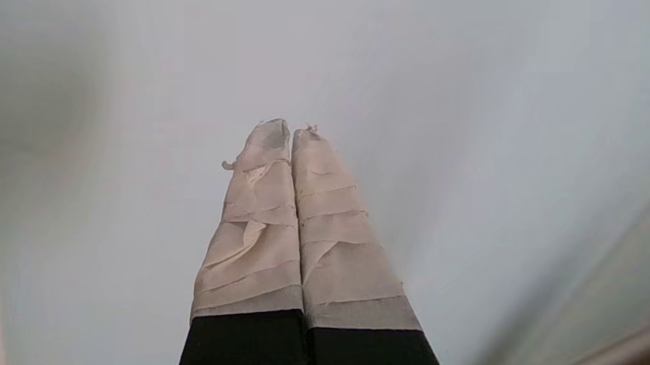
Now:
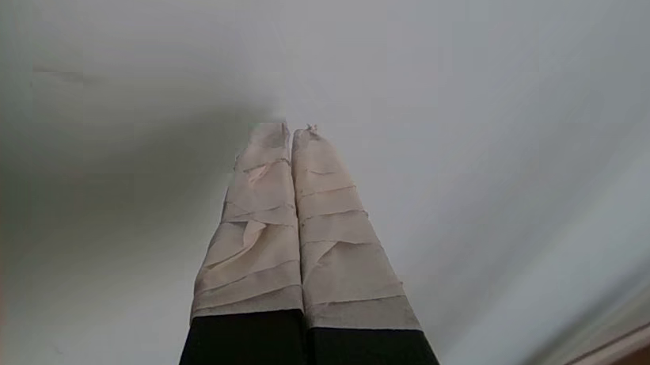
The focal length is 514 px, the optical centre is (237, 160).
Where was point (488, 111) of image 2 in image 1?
[351, 162]
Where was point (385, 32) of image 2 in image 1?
[253, 120]
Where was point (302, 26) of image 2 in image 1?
[196, 122]
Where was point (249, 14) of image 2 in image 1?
[161, 119]
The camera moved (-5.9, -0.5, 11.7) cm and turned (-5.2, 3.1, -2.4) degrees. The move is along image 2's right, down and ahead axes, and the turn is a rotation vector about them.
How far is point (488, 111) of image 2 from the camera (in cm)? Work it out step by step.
Match in image 1: (351, 162)
Lens distortion: small
Corrected for the turn = (351, 162) rotated by (5.2, -3.1, 2.4) degrees = (323, 120)
Parallax in x = 323 - 488 = -165 px
Pixels from centre = 323 - 237 = 86 px
Depth = (focal length * move right - pixels from centre * move ahead) / parallax = (514 * (-5.9) - 86 * 11.7) / (-165) = (-3032.6 - 1006.2) / (-165) = -4038.8 / (-165) = 24.5 cm
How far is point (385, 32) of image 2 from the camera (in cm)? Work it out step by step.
Match in image 1: (253, 120)
Lens distortion: small
Corrected for the turn = (253, 120) rotated by (5.2, -3.1, 2.4) degrees = (228, 73)
Parallax in x = 228 - 385 = -157 px
Pixels from centre = 228 - 237 = -9 px
Depth = (focal length * move right - pixels from centre * move ahead) / parallax = (514 * (-5.9) - (-9) * 11.7) / (-157) = (-3032.6 - (-105.3)) / (-157) = -2927.3 / (-157) = 18.6 cm
